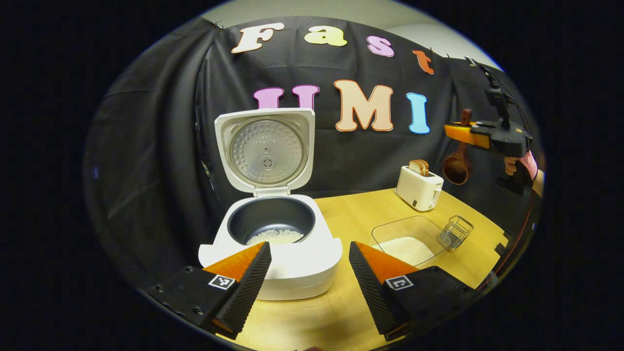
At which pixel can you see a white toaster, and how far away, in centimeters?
(419,187), 51.0 centimeters

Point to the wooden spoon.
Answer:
(457, 165)

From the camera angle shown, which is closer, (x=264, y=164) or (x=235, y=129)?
(x=235, y=129)

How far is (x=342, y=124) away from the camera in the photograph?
2.202ft

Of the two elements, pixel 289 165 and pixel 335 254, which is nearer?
pixel 335 254

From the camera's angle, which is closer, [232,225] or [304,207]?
[232,225]

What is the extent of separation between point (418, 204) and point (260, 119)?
641 millimetres

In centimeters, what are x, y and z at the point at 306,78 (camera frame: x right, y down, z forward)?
(-2.3, -51.0, 56.0)

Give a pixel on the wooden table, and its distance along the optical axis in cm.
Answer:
[341,214], 57.2 cm

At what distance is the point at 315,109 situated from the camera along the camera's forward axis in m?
0.631

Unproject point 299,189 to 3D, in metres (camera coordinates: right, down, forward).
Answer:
(-0.065, 0.061, 0.784)

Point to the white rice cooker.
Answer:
[273, 253]

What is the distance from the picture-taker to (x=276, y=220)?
1.393ft

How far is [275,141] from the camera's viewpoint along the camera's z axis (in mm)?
329

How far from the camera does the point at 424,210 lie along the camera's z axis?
0.508 metres

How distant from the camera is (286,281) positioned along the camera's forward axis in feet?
0.496

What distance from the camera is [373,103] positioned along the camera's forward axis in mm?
632

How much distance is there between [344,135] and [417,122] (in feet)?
1.479

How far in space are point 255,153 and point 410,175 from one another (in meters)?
0.596

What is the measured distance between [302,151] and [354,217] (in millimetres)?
350

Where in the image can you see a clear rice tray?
(407, 238)

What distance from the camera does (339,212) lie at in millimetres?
579

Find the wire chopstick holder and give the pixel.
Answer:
(456,232)
